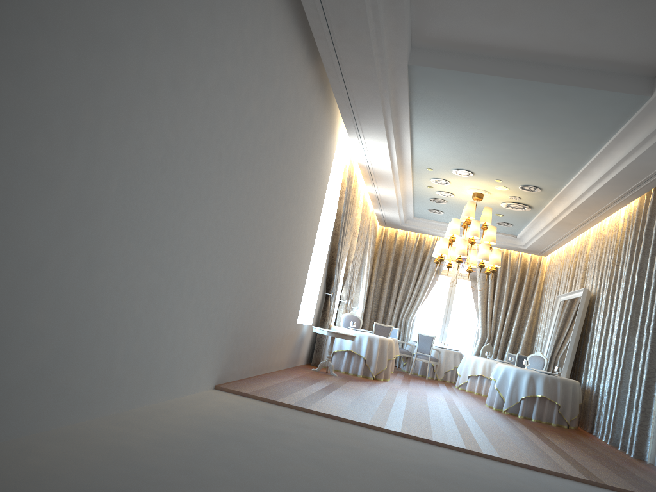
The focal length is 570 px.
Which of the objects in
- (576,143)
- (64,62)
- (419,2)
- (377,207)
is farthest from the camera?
(377,207)

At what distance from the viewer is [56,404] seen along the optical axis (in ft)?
11.2

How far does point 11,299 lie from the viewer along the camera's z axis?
2880 millimetres

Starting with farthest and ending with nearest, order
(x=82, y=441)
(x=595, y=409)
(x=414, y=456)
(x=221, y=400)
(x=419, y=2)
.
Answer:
1. (x=595, y=409)
2. (x=419, y=2)
3. (x=221, y=400)
4. (x=414, y=456)
5. (x=82, y=441)

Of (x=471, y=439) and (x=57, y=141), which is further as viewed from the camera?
(x=471, y=439)

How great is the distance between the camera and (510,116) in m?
8.10

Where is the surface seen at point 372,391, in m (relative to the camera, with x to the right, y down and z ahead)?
(0.70, 2.28, 8.90)

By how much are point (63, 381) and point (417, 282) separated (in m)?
14.2

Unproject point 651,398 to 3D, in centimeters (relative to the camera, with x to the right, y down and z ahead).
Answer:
(452, 214, 794)

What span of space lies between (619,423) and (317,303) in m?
5.49

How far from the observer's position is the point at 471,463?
5.20 meters

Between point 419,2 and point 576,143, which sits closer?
point 419,2

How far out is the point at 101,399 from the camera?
3.92 m

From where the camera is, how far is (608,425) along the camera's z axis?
9.06m

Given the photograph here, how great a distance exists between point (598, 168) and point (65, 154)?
8441mm

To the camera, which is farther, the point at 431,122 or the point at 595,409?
the point at 595,409

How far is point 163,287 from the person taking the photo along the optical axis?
14.8ft

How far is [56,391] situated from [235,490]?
49.5 inches

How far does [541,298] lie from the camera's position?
651 inches

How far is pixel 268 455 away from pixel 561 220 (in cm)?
1004

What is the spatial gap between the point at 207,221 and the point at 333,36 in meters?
2.75

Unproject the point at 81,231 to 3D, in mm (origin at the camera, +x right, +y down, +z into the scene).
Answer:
(-1449, -85, 3341)

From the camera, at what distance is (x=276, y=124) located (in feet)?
21.3
